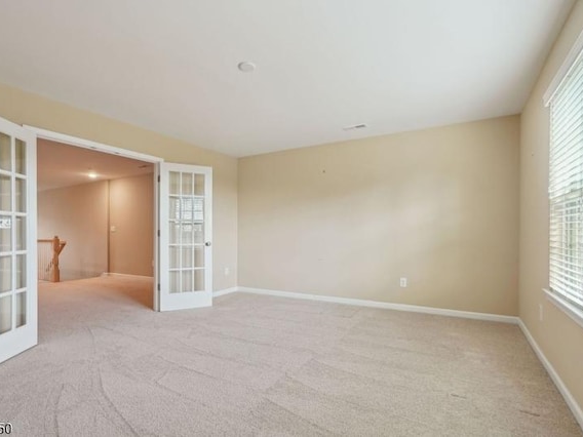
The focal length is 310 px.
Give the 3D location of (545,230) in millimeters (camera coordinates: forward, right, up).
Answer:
(2678, 2169, -101)

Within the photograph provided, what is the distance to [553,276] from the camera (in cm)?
250

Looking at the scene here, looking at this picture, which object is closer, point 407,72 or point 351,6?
point 351,6

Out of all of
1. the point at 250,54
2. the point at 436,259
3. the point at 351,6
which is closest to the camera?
the point at 351,6

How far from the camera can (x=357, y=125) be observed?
417 cm

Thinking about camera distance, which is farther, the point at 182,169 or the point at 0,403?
the point at 182,169

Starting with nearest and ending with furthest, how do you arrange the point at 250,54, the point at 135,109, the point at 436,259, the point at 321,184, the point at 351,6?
the point at 351,6 → the point at 250,54 → the point at 135,109 → the point at 436,259 → the point at 321,184

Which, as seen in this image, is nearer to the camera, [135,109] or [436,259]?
[135,109]

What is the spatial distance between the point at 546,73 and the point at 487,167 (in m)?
1.49

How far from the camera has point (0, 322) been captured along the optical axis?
2.66 meters

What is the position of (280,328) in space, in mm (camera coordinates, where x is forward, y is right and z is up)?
(3603, -131, -1294)

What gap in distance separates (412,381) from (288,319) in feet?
6.06

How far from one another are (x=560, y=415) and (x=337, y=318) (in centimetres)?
234

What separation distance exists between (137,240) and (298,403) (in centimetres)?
649

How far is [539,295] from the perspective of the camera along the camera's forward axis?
2877 mm

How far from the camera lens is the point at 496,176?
391 cm

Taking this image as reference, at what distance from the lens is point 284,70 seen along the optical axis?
2699 millimetres

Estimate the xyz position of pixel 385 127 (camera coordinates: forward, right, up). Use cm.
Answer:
(429, 129, 126)

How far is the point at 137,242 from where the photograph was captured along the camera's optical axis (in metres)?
7.30

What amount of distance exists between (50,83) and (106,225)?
570 cm

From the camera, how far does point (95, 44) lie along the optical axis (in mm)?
2284

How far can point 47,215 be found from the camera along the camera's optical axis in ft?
29.2

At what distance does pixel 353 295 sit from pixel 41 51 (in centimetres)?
453
